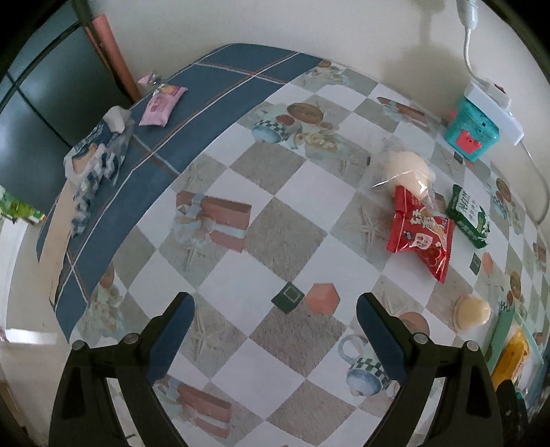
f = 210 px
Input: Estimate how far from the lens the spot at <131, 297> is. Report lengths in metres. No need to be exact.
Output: 0.19 metres
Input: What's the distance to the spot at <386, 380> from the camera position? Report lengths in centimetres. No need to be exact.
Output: 15 centimetres
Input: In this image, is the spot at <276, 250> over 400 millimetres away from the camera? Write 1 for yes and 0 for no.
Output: 0
